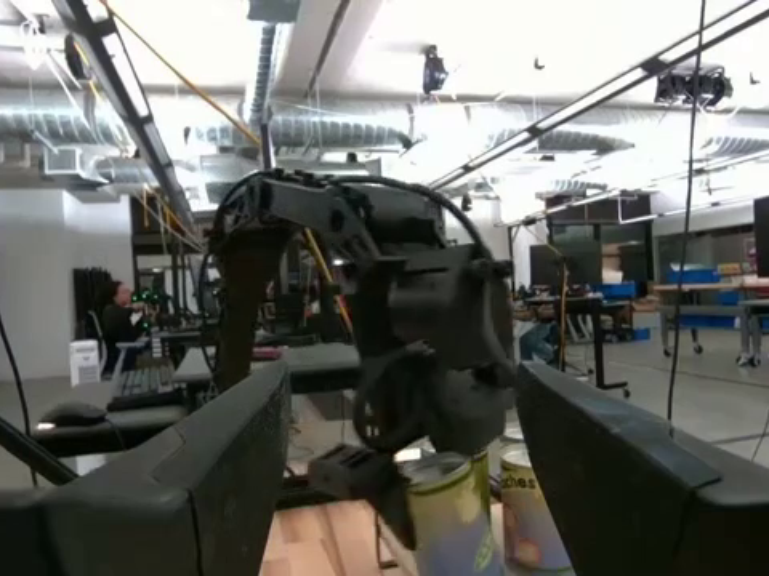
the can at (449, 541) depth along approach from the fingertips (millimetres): 188
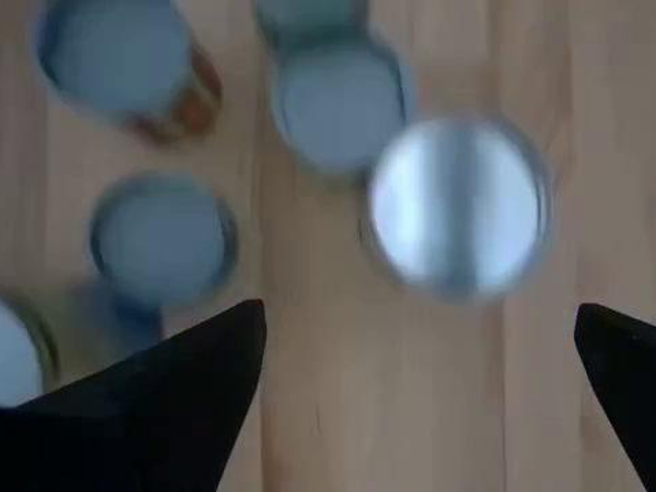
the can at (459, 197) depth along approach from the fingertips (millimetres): 64
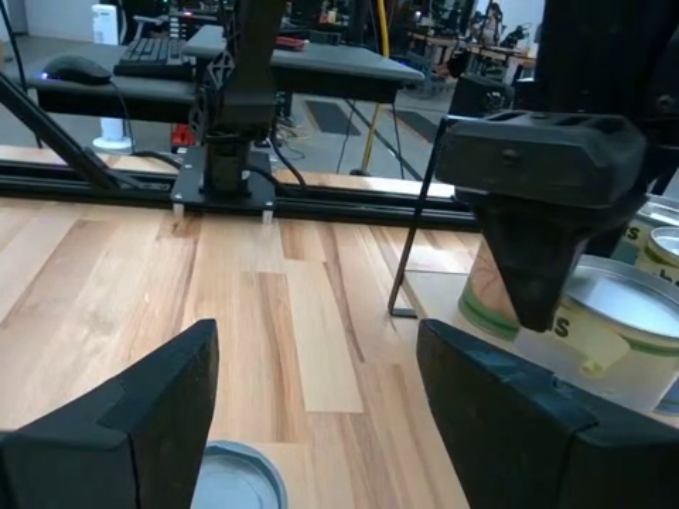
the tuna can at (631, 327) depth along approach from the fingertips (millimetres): 79
